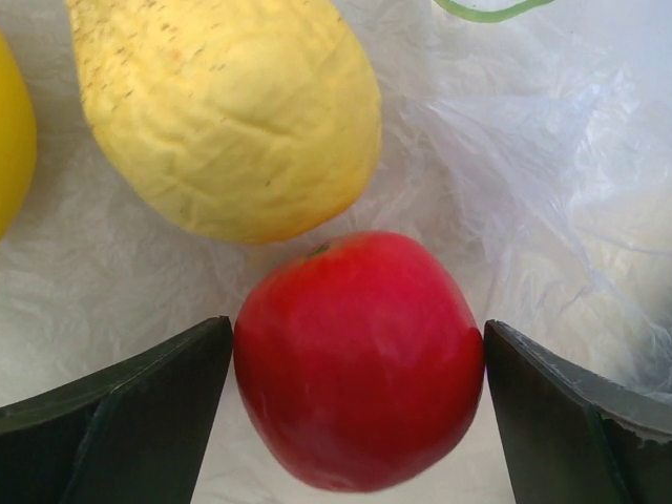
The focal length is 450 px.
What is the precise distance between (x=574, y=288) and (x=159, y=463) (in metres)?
0.204

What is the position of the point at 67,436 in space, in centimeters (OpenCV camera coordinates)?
(-4.2, 2.9, 7.4)

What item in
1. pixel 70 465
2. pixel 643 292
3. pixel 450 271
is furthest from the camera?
pixel 643 292

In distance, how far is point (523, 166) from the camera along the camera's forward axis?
0.656ft

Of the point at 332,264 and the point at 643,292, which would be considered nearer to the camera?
the point at 332,264

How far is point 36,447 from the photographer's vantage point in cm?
6.7

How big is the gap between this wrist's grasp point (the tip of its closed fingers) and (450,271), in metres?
0.071

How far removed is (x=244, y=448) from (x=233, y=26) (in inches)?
6.19

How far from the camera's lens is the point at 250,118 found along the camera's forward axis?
10.1 centimetres

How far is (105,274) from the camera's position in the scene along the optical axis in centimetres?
16.2

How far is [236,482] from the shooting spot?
0.190 m

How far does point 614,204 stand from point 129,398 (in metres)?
0.228

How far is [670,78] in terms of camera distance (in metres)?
0.209

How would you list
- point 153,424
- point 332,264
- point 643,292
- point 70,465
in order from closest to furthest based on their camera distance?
point 70,465 → point 153,424 → point 332,264 → point 643,292

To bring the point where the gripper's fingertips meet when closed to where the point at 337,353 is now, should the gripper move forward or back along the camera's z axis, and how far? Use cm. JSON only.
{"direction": "back", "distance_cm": 3.1}

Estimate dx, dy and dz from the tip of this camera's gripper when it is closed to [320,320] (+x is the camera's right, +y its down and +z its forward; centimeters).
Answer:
(-1.1, -0.7, -2.7)

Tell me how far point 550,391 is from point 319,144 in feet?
0.247

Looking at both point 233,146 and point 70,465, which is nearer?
point 70,465

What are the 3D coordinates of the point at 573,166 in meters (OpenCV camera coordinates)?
(0.115, -0.042, 0.207)

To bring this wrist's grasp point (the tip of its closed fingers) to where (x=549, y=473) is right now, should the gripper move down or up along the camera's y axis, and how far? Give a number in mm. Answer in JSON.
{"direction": "down", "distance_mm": 21}

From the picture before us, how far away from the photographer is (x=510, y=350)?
115 mm

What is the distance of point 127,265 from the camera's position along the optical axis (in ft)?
0.535

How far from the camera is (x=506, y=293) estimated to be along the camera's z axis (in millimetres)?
211

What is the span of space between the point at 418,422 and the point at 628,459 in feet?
0.201

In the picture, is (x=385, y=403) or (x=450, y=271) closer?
(x=385, y=403)

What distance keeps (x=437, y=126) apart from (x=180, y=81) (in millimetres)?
114

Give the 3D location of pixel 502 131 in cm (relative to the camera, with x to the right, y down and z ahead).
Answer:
(7.4, -5.3, 19.3)
